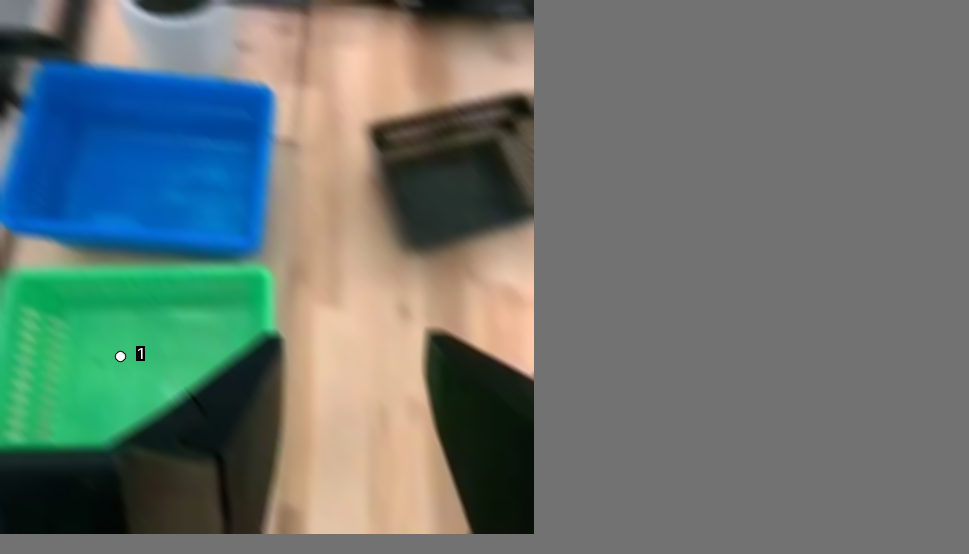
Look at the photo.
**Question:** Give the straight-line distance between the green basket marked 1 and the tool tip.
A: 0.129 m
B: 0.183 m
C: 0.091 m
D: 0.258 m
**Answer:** D

